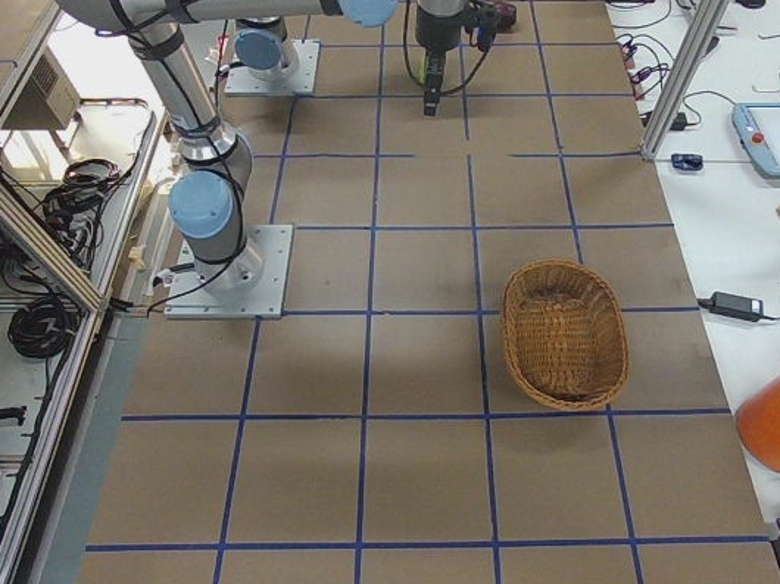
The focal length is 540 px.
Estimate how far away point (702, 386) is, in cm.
108.8
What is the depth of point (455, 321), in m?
1.174
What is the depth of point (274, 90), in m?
1.544
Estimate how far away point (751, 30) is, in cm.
182.6
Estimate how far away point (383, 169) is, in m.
1.398
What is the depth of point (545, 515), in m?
0.968
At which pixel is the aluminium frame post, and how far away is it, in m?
(698, 41), 1.133 m
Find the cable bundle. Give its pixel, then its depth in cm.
(43, 327), 198.8 cm
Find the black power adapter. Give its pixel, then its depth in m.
(718, 302), 1.261 m
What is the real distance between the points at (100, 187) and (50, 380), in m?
0.875
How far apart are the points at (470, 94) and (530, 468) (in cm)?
108.2
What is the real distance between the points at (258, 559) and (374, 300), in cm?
56.3
